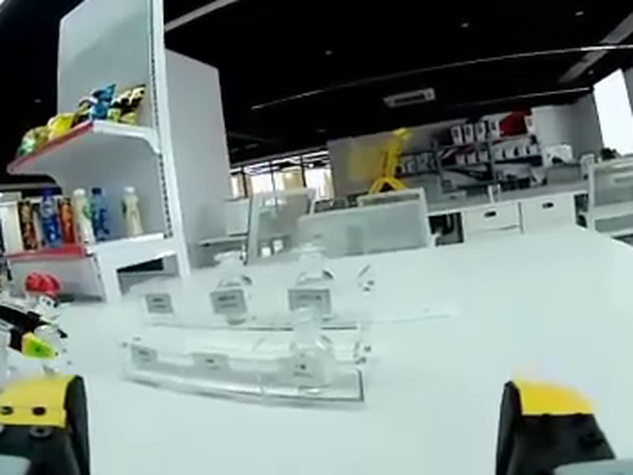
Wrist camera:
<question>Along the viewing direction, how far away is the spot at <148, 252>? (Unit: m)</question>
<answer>The depth is 1.16 m.</answer>
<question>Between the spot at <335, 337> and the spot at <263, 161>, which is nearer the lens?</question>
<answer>I'd say the spot at <335, 337>.</answer>
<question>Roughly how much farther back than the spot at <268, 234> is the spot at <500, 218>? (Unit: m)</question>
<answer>It's 0.52 m deeper.</answer>
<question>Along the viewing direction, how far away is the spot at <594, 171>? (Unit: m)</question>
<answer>It's 1.97 m away.</answer>
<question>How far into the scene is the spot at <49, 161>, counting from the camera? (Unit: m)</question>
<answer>It's roughly 1.17 m from the lens.</answer>
